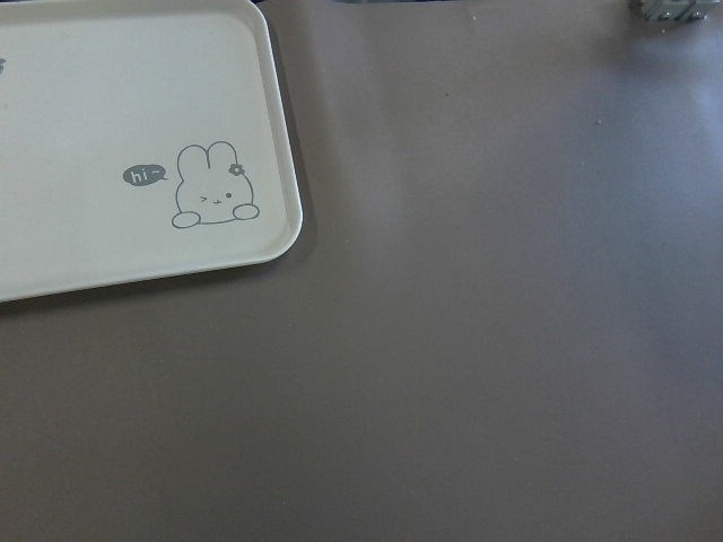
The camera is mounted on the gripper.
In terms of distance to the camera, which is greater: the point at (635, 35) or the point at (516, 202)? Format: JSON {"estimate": "point at (635, 35)"}
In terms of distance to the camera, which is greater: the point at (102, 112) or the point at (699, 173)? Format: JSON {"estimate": "point at (699, 173)"}
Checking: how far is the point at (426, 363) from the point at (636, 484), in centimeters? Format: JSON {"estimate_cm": 17.1}
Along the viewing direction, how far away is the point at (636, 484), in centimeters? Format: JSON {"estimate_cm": 36.9}
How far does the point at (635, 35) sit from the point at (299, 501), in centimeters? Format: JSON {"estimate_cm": 48.3}
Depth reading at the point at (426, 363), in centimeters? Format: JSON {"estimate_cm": 36.8}
